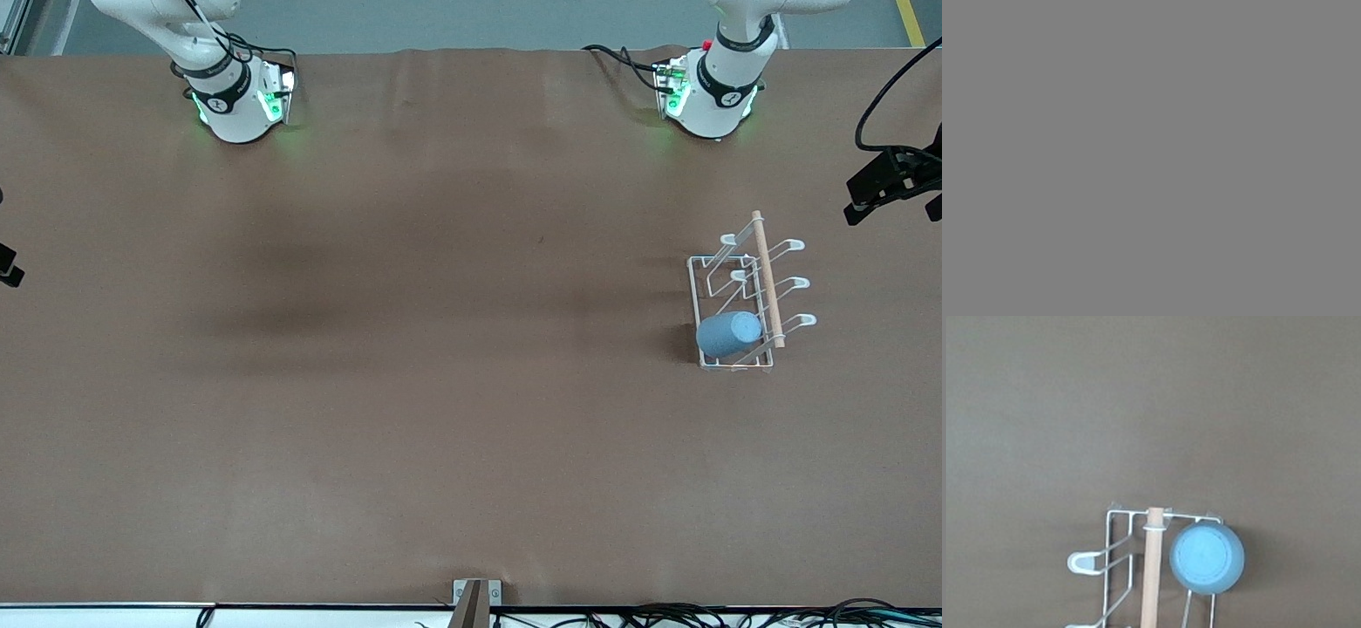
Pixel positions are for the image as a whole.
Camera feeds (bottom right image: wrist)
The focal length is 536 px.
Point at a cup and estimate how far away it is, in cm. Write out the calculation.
Location: (1207, 556)
Edges: (1170, 557), (1244, 557)
Apparent span = 1244 − 1170 = 74 px
Actual span ≈ 7.1 cm
Depth = focal length × actual span ÷ apparent span = 536 × 7.1 ÷ 74 = 51.4 cm
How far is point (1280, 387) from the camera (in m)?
0.617
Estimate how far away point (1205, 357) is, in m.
0.612
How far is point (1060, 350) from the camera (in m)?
0.608
